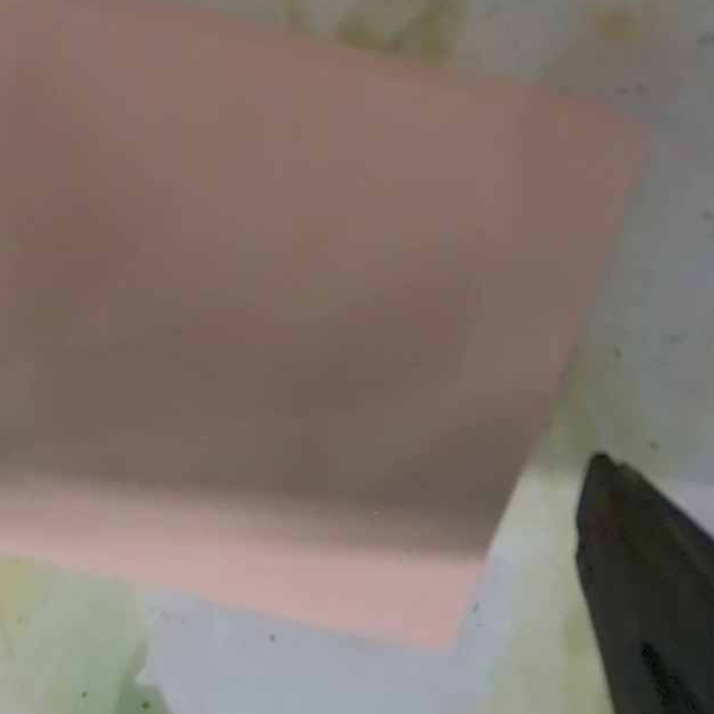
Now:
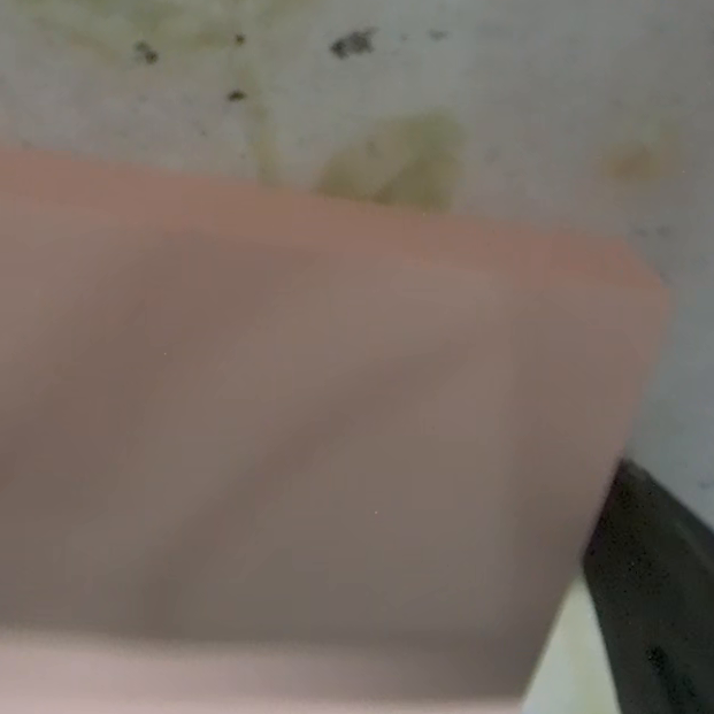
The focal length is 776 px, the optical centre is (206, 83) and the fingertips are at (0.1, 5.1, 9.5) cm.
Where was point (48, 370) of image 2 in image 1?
[99, 171]
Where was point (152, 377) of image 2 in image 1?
[187, 182]
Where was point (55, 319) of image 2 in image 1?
[109, 123]
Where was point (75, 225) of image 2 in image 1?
[131, 39]
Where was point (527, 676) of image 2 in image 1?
[494, 521]
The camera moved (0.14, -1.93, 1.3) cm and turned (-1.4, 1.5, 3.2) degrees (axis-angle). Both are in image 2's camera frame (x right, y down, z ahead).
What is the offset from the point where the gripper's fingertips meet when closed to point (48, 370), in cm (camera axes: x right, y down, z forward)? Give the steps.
Same point in image 1: (99, 171)
Lens distortion: small
Corrected for the turn = (99, 171) rotated by (1.4, -1.5, -3.2) degrees = (83, 159)
Parallax in y = 159 - 370 = -211 px
Pixels from centre = 159 - 83 = 76 px
Depth = (focal length × move down - pixels from centre × move ahead) / parallax = (776 × (-1.93) - 76 × 1.3) / (-211) = (-1497.68 - 98.8) / (-211) = -1596.48 / (-211) = 7.6 cm
Right of the camera ≈ -1.5 cm
Down from the camera ≈ 2.6 cm
Offset = (right, down, depth) - fingertips = (-1.5, 2.6, 7.6) - (0.1, 5.1, 9.5) = (-1.6, -2.5, -1.9) cm
Is that point where the fingertips would close? no
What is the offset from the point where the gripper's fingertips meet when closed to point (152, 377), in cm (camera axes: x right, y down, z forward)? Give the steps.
Same point in image 1: (187, 182)
Lens distortion: small
Corrected for the turn = (187, 182) rotated by (1.4, -1.5, -3.2) degrees = (172, 164)
Parallax in y = 164 - 377 = -213 px
Pixels from centre = 164 - 83 = 81 px
Depth = (focal length × move down - pixels from centre × move ahead) / parallax = (776 × (-1.93) - 81 × 1.3) / (-213) = (-1497.68 - 105.3) / (-213) = -1602.98 / (-213) = 7.5 cm
Right of the camera = (x - centre x) × depth / focal length = (152 - 206) × 7.5 / 776 = -0.5 cm
Down from the camera = (y - centre y) × depth / focal length = (377 - 83) × 7.5 / 776 = 2.8 cm
Offset = (right, down, depth) - fingertips = (-0.5, 2.8, 7.5) - (0.1, 5.1, 9.5) = (-0.6, -2.3, -2.0) cm
Is that point where the fingertips would close? no
